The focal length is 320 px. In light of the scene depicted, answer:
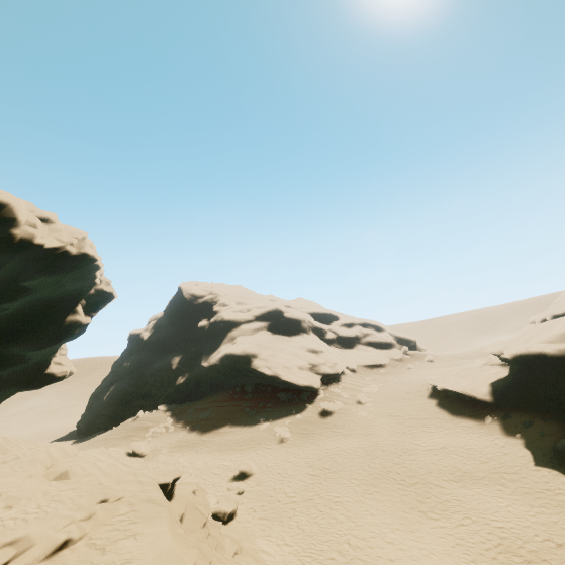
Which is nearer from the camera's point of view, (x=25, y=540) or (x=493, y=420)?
(x=25, y=540)

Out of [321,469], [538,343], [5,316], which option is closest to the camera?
[5,316]

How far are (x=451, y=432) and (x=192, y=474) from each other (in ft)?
65.4

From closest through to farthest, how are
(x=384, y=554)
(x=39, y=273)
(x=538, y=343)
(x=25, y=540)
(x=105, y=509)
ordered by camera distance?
(x=25, y=540), (x=105, y=509), (x=39, y=273), (x=384, y=554), (x=538, y=343)

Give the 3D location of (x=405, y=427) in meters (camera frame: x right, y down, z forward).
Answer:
(10.37, 12.27, 26.59)

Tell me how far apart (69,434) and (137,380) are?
15.4 meters

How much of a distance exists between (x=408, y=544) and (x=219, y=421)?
76.2 ft

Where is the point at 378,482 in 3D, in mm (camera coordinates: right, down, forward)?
(5694, 11944, 18585)

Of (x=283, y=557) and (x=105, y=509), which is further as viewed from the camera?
(x=283, y=557)

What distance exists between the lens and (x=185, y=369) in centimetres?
4458

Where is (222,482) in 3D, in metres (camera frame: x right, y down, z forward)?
(-4.07, 13.77, 21.45)

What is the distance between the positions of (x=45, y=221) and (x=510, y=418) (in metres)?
29.7

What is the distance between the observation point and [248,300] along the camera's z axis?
179 ft

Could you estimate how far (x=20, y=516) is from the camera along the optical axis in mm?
7954

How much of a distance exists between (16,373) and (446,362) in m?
46.6

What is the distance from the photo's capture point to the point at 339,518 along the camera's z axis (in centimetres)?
1552

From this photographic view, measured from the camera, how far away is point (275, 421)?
101 feet

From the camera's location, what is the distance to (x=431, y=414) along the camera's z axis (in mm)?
27598

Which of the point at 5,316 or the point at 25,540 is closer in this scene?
the point at 25,540

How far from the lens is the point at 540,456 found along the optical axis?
61.9ft

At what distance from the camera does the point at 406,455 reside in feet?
70.6

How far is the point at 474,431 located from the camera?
23614mm

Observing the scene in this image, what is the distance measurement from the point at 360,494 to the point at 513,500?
7702 millimetres
